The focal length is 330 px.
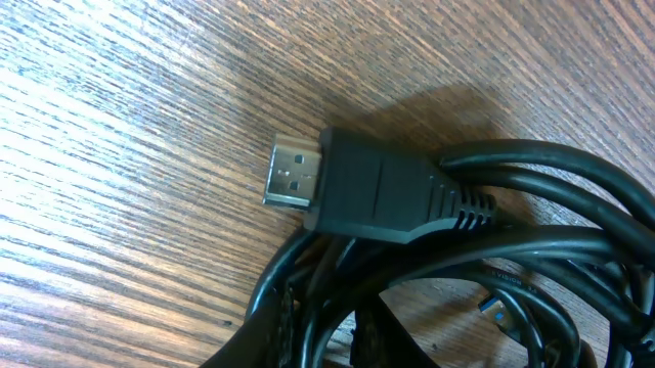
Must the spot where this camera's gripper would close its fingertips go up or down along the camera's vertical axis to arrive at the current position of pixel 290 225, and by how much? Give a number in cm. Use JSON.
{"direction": "up", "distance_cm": 2.3}

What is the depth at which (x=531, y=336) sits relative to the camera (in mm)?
114

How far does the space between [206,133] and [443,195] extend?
0.06 metres

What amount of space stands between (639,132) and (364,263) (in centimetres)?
9.4

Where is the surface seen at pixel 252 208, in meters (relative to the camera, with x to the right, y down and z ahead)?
(-0.020, 0.006, 0.088)

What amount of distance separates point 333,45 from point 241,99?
0.079 ft

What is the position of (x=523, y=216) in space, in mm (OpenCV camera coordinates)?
(63, 10, 106)

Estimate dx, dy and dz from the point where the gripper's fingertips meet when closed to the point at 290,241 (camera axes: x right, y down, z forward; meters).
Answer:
(-0.009, -0.018, -0.004)

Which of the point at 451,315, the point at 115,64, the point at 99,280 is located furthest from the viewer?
the point at 451,315

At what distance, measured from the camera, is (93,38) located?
6.6 centimetres

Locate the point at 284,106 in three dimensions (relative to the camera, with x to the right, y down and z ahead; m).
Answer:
(-0.010, -0.018, 0.078)

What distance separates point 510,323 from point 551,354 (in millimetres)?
15

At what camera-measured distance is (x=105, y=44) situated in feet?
0.22

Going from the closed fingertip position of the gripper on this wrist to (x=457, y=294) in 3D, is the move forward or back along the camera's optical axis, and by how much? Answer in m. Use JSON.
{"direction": "forward", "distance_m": 0.021}

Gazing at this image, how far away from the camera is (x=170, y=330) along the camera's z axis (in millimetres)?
100

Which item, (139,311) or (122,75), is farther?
(139,311)

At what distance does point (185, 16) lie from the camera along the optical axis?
6.7 cm

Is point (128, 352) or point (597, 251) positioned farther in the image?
point (128, 352)

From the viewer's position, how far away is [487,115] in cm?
8.9

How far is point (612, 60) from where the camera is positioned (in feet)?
0.29

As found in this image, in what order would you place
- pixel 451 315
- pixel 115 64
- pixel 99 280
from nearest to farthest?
pixel 115 64 < pixel 99 280 < pixel 451 315

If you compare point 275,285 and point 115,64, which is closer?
point 115,64

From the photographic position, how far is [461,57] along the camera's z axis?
8.1 cm

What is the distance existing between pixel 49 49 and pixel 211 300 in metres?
0.07

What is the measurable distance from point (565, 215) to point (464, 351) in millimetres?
65

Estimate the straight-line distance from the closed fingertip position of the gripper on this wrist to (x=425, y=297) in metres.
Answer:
0.04

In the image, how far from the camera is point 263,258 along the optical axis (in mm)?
95
